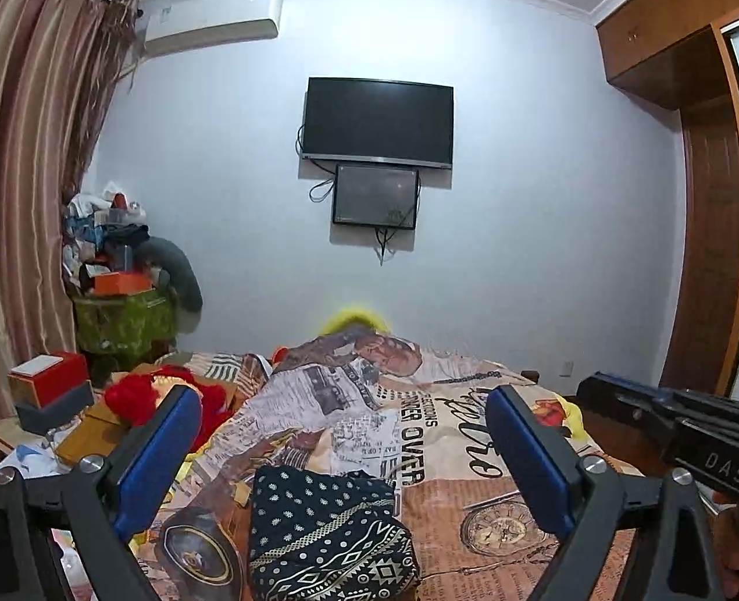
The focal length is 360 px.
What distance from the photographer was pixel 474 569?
323 millimetres

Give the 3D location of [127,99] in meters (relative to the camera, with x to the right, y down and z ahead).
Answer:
(-1.465, -1.231, 1.556)

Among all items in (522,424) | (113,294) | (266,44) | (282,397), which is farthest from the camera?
(266,44)

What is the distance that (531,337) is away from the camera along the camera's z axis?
73.64 inches

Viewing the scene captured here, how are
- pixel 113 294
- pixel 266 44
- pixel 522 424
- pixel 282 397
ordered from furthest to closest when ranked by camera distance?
pixel 266 44, pixel 113 294, pixel 282 397, pixel 522 424

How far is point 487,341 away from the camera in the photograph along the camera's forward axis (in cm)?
187.0

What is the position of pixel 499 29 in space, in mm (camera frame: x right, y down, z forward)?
(787, -1533, 1514)

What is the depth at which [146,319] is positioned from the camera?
1.442 m

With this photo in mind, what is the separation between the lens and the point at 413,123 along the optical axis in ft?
5.168

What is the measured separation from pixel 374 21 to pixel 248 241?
140.6 centimetres

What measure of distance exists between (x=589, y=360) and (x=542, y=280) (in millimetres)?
653

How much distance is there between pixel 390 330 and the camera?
1.847m

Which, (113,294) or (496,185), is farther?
(496,185)

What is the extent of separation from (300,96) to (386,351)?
1.380 meters

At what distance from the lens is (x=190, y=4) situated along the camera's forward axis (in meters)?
1.326

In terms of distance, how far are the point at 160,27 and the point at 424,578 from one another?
2517 mm

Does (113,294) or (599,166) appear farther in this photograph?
(599,166)

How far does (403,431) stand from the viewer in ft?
2.136

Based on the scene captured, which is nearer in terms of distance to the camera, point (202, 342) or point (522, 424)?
point (522, 424)

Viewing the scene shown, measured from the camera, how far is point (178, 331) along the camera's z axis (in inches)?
71.86

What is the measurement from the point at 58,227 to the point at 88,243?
0.206 meters

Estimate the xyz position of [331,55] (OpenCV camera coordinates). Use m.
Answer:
(-0.180, -1.286, 1.552)

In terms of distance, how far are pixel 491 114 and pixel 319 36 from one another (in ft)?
3.325
